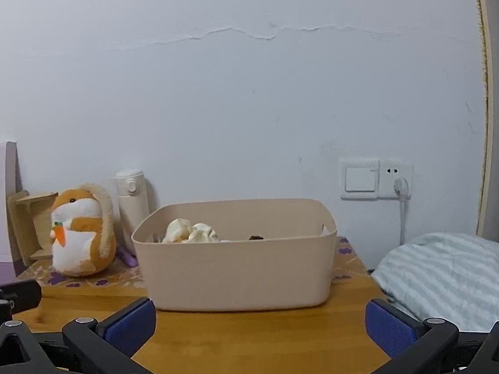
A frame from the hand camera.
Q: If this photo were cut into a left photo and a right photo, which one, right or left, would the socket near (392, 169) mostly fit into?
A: Right.
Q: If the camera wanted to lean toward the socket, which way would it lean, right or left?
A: Right.
